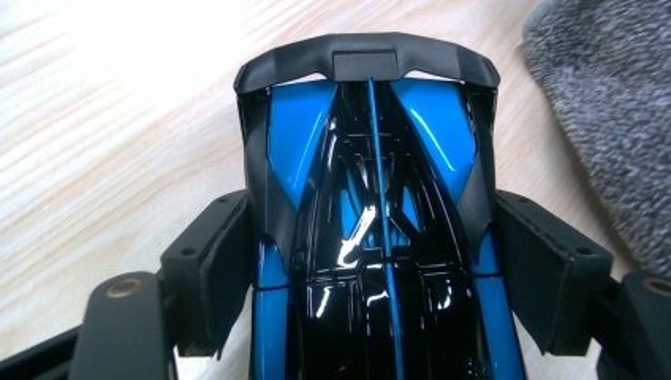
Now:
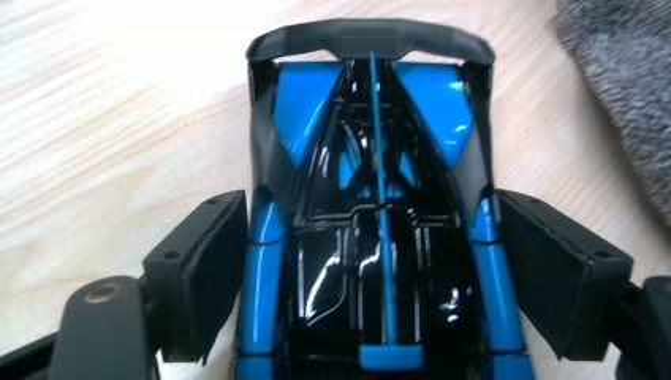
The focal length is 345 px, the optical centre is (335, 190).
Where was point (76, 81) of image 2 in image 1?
[45, 145]
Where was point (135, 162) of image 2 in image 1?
[116, 230]
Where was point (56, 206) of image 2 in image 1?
[37, 285]
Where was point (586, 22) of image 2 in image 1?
[551, 55]
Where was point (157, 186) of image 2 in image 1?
[141, 254]
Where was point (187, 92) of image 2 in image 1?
[163, 150]
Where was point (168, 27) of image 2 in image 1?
[137, 78]
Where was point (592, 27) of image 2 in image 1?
[557, 60]
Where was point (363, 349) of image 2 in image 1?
out of view
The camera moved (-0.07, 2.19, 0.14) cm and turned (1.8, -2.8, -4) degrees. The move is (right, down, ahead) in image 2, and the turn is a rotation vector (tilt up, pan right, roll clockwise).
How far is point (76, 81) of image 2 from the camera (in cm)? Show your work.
In image 1: (45, 145)
Lens distortion: small
Corrected for the turn = (45, 145) rotated by (-1.8, 2.8, 4) degrees = (77, 139)
Parallax in y = 139 − 81 = 58 px
Pixels from centre = 139 − 190 = -51 px
Depth = (focal length × move down − pixels from centre × move ahead) / parallax = (345 × 2.19 − (-51) × 0.14) / 58 = (755.55 − (-7.14)) / 58 = 762.69 / 58 = 13.1 cm
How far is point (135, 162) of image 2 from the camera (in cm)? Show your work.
In image 1: (116, 230)
Lens distortion: small
Corrected for the turn = (116, 230) rotated by (-1.8, 2.8, 4) degrees = (136, 225)
Parallax in y = 225 − 162 = 63 px
Pixels from centre = 225 − 190 = 35 px
Depth = (focal length × move down − pixels from centre × move ahead) / parallax = (345 × 2.19 − 35 × 0.14) / 63 = (755.55 − 4.9) / 63 = 750.65 / 63 = 11.9 cm
